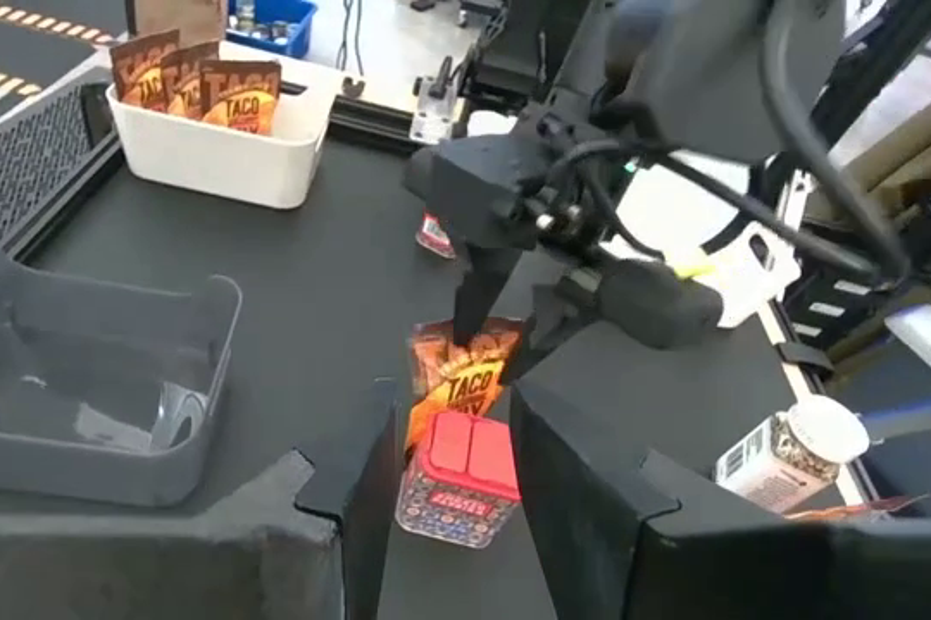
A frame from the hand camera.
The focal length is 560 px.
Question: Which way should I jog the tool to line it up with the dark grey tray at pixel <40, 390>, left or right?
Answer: left

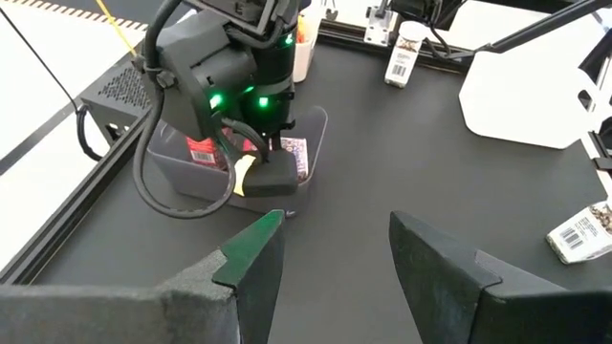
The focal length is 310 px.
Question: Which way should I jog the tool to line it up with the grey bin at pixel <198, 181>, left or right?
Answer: left

